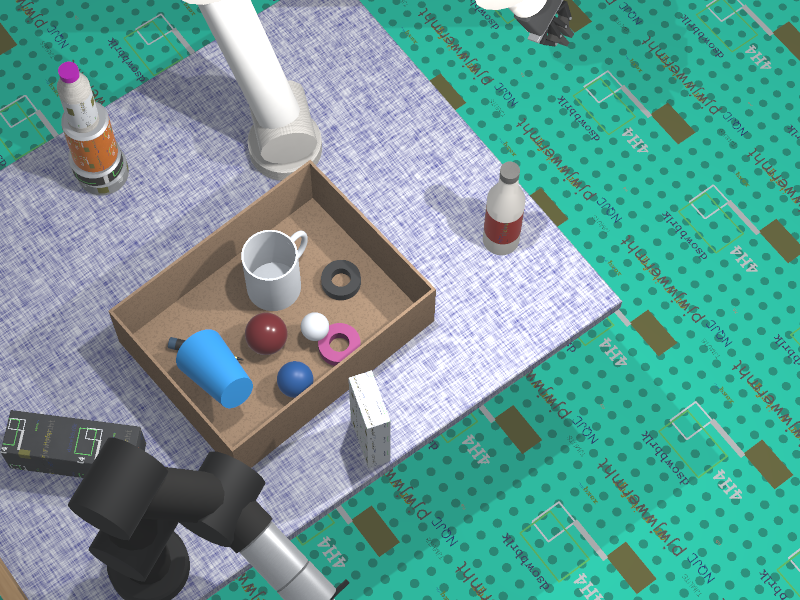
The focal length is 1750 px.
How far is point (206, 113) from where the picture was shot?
294.1 cm

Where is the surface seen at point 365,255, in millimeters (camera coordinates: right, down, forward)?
(-56, -72, 2829)

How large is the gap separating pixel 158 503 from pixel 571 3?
198.5cm

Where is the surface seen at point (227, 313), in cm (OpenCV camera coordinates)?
(-27.5, 2.1, 278.5)

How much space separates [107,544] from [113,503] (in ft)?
0.70

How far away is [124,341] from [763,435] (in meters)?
1.39

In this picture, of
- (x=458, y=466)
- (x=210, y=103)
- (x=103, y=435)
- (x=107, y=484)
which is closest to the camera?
(x=107, y=484)

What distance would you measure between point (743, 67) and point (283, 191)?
1.45 m

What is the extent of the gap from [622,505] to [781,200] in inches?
30.22

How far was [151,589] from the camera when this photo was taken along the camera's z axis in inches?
101.00

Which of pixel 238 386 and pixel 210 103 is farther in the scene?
pixel 210 103

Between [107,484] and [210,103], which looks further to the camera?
[210,103]

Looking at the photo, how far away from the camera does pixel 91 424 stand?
2629 mm

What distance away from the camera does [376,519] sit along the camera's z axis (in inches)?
133.60

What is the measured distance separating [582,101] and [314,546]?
114.3 centimetres

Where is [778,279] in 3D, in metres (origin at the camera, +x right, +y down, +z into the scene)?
(0.782, -0.042, 3.613)

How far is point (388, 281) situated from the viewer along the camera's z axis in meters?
2.81

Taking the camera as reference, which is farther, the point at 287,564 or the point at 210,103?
the point at 210,103

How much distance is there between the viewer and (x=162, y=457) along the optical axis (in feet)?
8.82

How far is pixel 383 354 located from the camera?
2729 mm

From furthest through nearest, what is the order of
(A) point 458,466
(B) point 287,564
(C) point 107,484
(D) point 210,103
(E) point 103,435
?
(A) point 458,466, (D) point 210,103, (E) point 103,435, (B) point 287,564, (C) point 107,484

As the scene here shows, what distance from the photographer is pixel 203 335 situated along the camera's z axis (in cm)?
267.5

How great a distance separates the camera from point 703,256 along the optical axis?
3634mm
